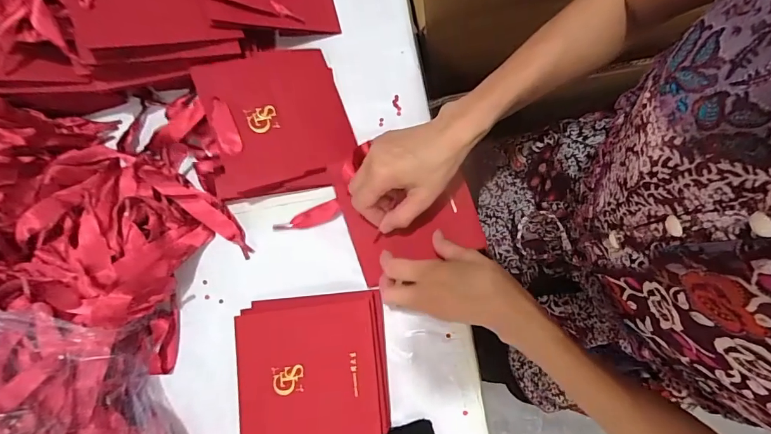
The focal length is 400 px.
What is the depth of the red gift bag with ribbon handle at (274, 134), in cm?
44.7
